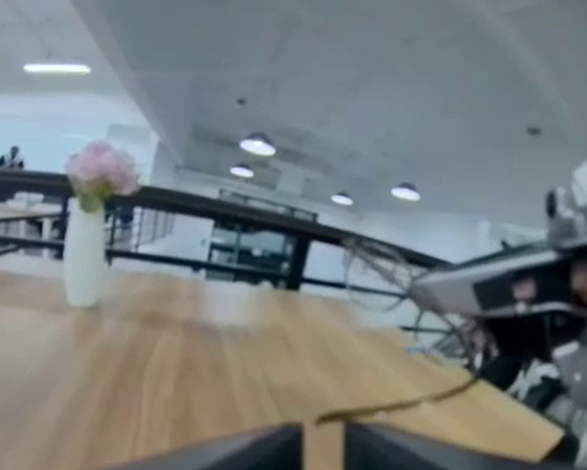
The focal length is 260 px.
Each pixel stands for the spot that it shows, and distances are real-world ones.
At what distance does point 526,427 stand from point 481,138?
507.6 cm

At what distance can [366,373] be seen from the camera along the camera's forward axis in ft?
1.280

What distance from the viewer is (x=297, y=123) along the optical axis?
198.31 inches

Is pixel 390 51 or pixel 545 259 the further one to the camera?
pixel 390 51

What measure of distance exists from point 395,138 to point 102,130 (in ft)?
17.472

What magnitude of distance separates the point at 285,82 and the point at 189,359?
4.456 meters

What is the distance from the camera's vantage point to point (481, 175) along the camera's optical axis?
4.802 metres

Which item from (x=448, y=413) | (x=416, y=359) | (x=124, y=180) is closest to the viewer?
(x=448, y=413)

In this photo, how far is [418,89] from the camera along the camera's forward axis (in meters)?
3.481

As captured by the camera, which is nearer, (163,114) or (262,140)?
(163,114)

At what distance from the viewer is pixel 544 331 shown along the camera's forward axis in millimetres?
123

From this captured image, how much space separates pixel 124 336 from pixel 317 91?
14.707 feet

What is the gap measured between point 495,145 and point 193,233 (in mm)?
6864

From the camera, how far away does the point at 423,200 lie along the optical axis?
20.745ft

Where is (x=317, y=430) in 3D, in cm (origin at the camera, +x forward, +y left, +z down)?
(23.5, -2.2, 21.2)

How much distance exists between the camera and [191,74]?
382.5cm

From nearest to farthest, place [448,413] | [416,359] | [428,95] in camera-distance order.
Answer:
[448,413]
[416,359]
[428,95]

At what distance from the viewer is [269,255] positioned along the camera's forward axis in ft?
23.554

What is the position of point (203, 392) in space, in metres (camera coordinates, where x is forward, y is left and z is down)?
(0.271, 0.112, 0.182)

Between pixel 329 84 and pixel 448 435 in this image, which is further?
pixel 329 84

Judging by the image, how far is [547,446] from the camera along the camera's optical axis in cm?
20.1

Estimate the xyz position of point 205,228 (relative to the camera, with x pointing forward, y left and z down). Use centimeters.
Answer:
(689.6, 230.7, -22.4)

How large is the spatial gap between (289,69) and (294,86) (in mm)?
372
